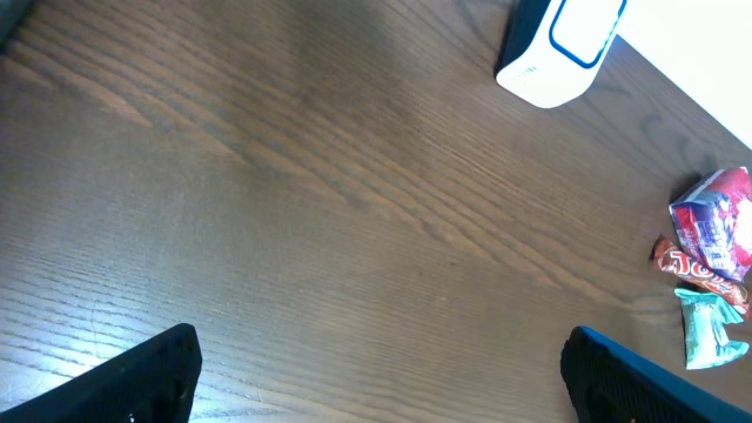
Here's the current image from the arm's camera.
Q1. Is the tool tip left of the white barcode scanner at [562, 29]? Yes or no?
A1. yes

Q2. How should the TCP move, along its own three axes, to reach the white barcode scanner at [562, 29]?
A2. right: 6.7 inches, up: 2.8 inches and forward: 12.7 inches

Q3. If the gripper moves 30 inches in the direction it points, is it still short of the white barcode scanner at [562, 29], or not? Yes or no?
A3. no

